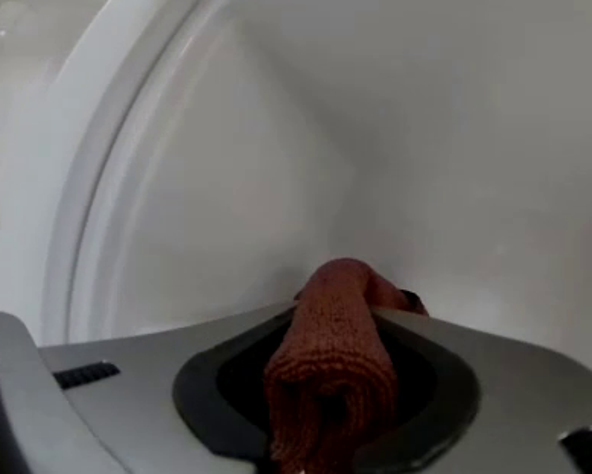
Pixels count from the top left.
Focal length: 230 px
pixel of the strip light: Strip light not found
the cloth camera range: 6.2 cm
